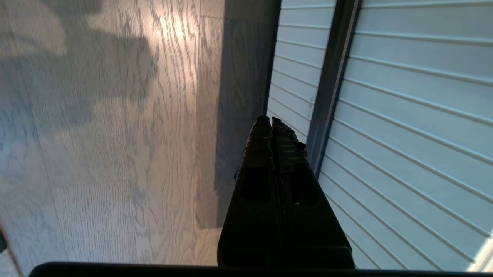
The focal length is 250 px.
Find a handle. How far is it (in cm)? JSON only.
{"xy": [331, 77], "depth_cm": 25.0}
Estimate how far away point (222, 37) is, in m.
0.456
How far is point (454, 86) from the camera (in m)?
0.161
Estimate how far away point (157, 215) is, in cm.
55.7
